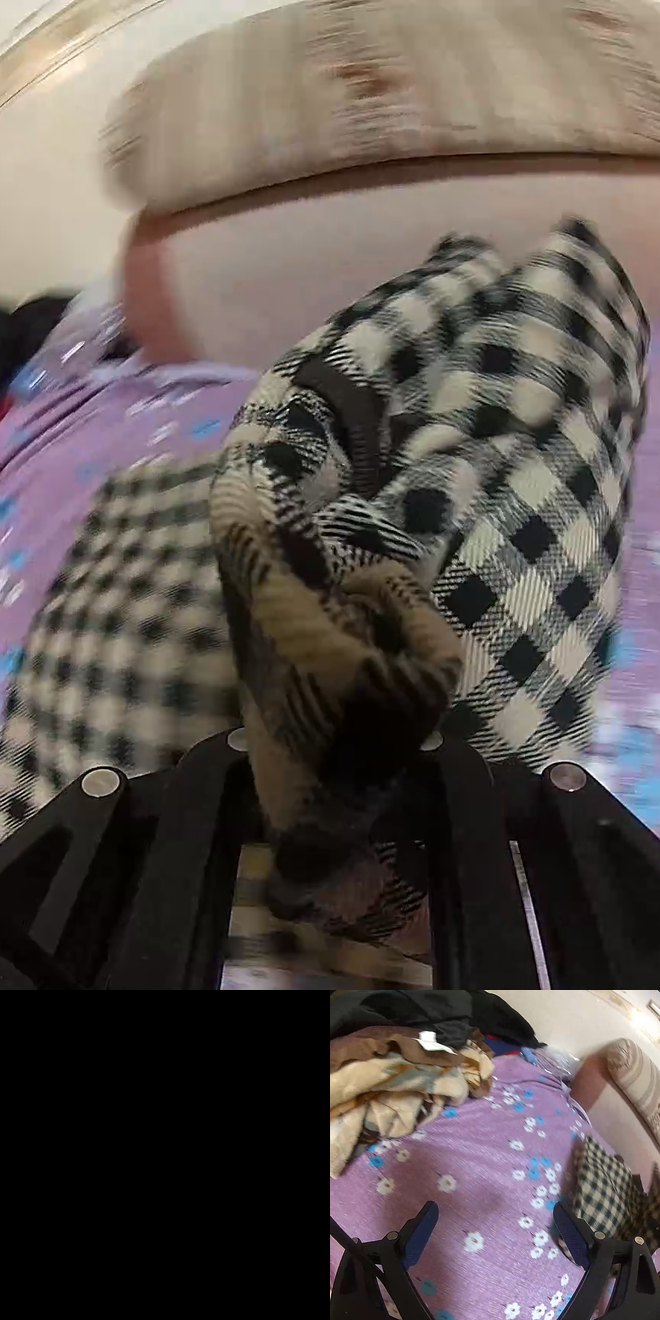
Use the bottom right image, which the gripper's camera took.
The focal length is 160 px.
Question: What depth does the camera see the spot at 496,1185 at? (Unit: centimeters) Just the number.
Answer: 21.6

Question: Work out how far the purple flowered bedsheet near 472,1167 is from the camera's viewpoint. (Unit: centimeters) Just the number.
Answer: 21.7

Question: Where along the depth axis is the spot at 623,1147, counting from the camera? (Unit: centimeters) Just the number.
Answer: 43.8

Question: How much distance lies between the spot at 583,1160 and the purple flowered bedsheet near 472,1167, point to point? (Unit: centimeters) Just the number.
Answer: 20.6

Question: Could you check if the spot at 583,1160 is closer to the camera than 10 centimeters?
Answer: no

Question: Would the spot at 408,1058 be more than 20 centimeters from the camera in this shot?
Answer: no

